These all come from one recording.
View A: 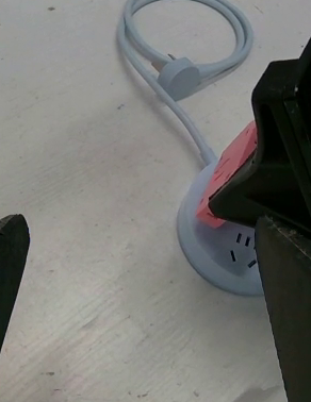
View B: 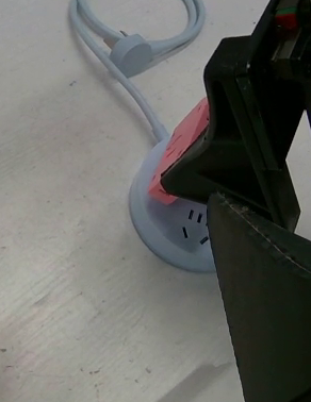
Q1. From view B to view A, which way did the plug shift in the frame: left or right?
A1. right

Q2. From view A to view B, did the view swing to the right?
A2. yes

